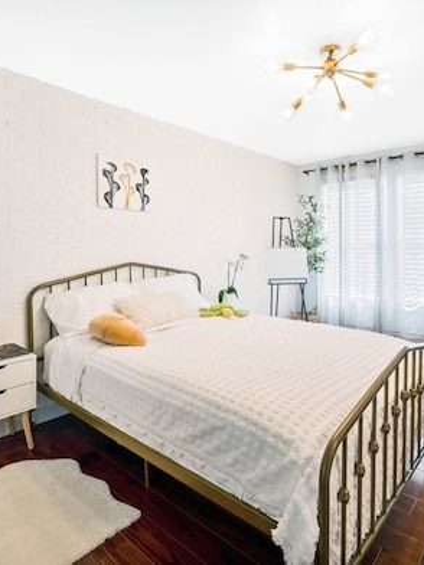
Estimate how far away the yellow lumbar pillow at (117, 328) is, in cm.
238.1
